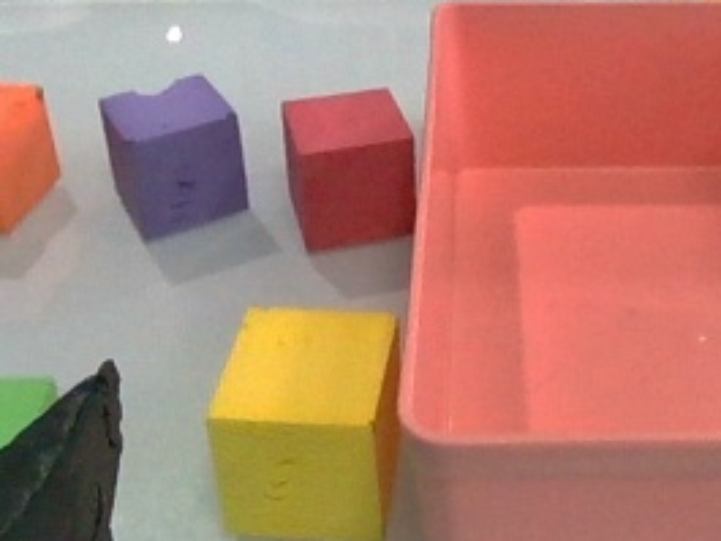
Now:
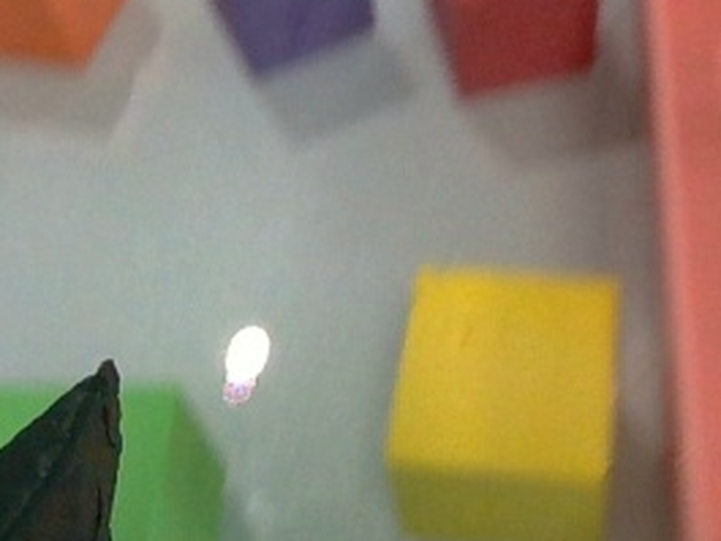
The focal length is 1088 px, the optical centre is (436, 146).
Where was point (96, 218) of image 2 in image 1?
[2, 334]
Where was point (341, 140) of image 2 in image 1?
[212, 283]
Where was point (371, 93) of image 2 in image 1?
[240, 253]
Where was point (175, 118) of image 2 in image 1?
[78, 269]
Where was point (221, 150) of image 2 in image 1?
[113, 290]
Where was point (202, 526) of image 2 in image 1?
hidden
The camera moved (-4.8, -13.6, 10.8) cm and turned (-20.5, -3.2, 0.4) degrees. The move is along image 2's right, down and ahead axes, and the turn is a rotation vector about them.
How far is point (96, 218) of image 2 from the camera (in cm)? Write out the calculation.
In image 1: (2, 334)
Lens distortion: small
With the camera's turn undone = (2, 334) rotated by (20.5, 3.2, -0.4) degrees = (70, -57)
Disparity in y = -57 - 218 = -275 px
Pixels from centre = -57 - 146 = -203 px
Depth = (focal length * move down - pixels from centre * move ahead) / disparity = (1088 * (-13.6) - (-203) * 10.8) / (-275) = (-14796.8 - (-2192.4)) / (-275) = -12604.4 / (-275) = 45.8 cm
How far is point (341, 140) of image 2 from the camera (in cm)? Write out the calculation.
In image 1: (212, 283)
Lens distortion: small
With the camera's turn undone = (212, 283) rotated by (20.5, 3.2, -0.4) degrees = (271, -110)
Disparity in y = -110 - 140 = -250 px
Pixels from centre = -110 - 146 = -256 px
Depth = (focal length * move down - pixels from centre * move ahead) / disparity = (1088 * (-13.6) - (-256) * 10.8) / (-250) = (-14796.8 - (-2764.8)) / (-250) = -12032 / (-250) = 48.1 cm
